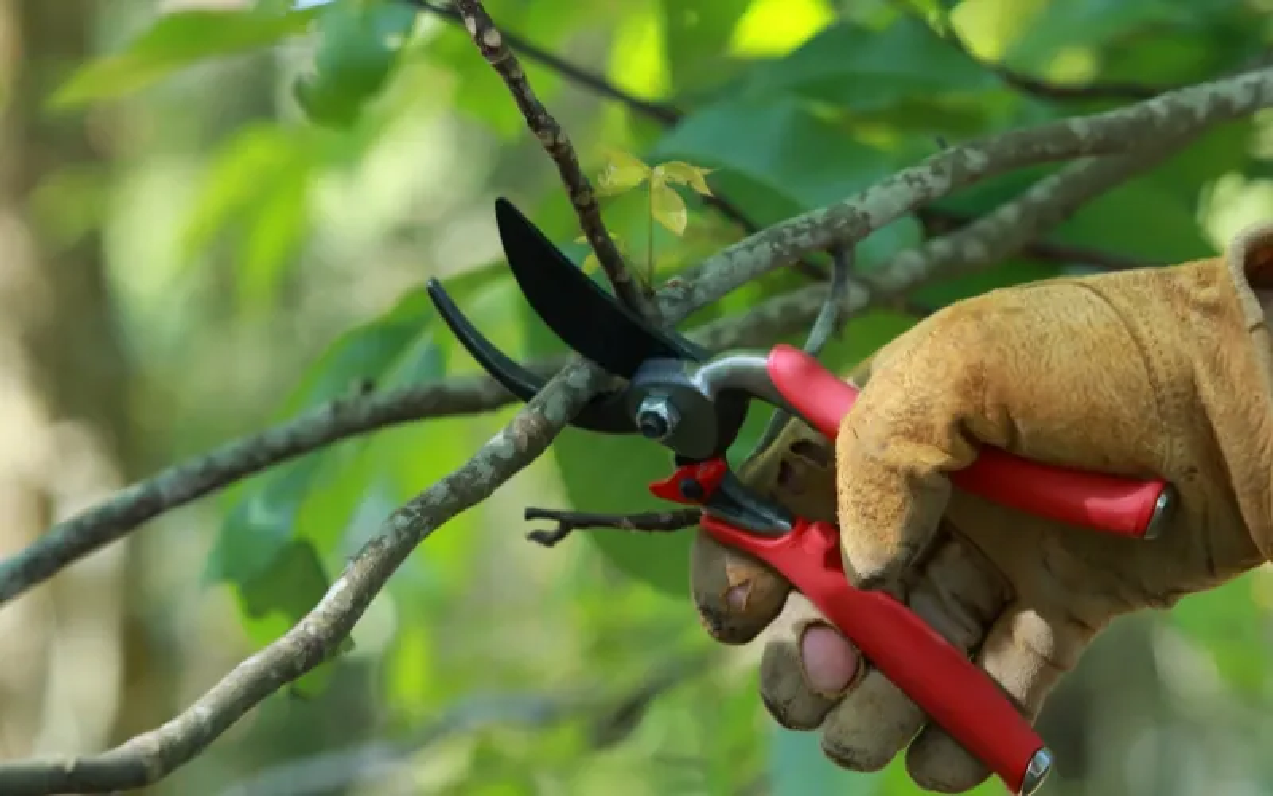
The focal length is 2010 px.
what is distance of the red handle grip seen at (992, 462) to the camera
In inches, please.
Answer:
roughly 20.7 inches
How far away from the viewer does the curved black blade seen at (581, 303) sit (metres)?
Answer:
roughly 0.544 metres
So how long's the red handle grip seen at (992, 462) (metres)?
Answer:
roughly 0.108 metres
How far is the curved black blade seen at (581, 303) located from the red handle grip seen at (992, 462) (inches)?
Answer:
roughly 4.6 inches
